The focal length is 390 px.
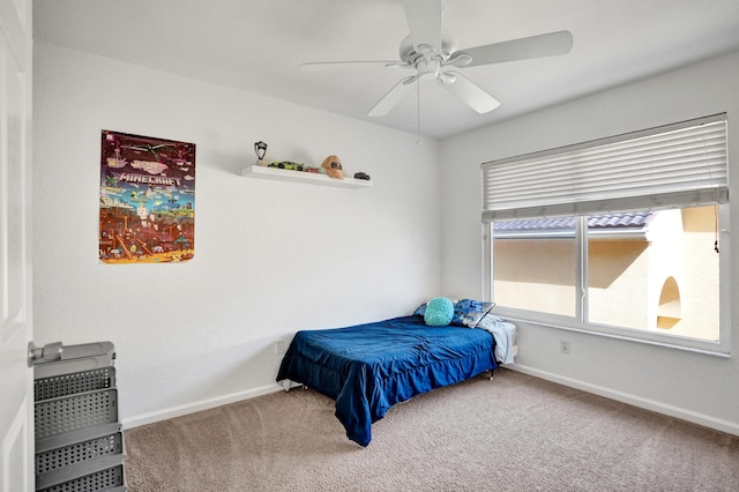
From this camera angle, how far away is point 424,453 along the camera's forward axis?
7.85 ft

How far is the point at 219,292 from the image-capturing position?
10.1ft

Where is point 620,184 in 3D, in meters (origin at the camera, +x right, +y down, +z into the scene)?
(2.04, -0.50, 3.19)

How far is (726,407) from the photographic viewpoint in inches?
104

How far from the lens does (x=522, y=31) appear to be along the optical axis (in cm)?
233

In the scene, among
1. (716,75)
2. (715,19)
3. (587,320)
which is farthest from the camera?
(587,320)

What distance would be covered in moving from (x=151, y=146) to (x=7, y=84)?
7.25 feet

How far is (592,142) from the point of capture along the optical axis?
131 inches

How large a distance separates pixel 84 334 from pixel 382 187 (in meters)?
2.81

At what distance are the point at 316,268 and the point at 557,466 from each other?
91.8 inches

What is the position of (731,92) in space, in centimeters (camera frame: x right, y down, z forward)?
(242, -102, 263)

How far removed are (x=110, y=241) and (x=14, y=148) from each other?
203 cm

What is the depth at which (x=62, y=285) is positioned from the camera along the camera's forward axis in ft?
8.11

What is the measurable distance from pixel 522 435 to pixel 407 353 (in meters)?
0.92

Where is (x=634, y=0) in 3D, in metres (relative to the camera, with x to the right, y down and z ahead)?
(1.38, -1.28, 2.05)

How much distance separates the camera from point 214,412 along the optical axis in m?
2.93

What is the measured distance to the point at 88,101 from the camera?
2.56 meters

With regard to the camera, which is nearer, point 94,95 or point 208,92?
point 94,95

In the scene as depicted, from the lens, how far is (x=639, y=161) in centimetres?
308

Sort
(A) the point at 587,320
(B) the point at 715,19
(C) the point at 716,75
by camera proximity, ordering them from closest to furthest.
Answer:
(B) the point at 715,19 < (C) the point at 716,75 < (A) the point at 587,320

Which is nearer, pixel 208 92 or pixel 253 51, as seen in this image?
pixel 253 51

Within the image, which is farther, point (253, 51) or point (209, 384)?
point (209, 384)

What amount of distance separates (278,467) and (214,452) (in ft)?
1.48
